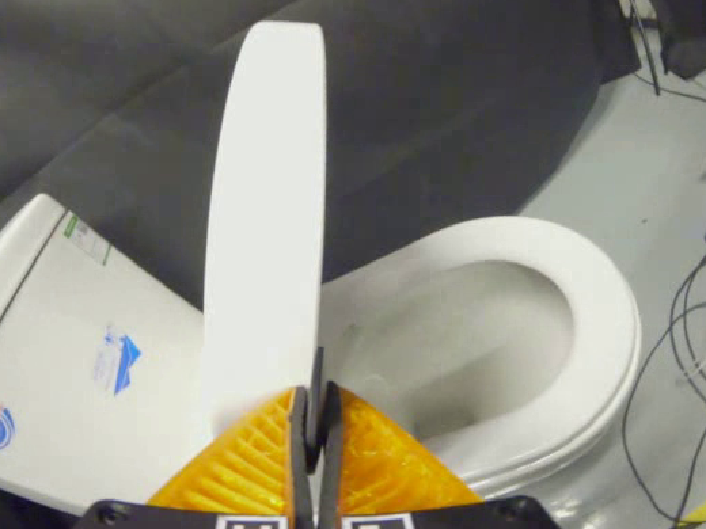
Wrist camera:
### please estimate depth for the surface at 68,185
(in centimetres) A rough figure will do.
I'd estimate 58 centimetres.

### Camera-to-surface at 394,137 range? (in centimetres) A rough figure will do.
Estimated at 74 centimetres.

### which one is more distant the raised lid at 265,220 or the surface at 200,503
The raised lid at 265,220 is deeper.

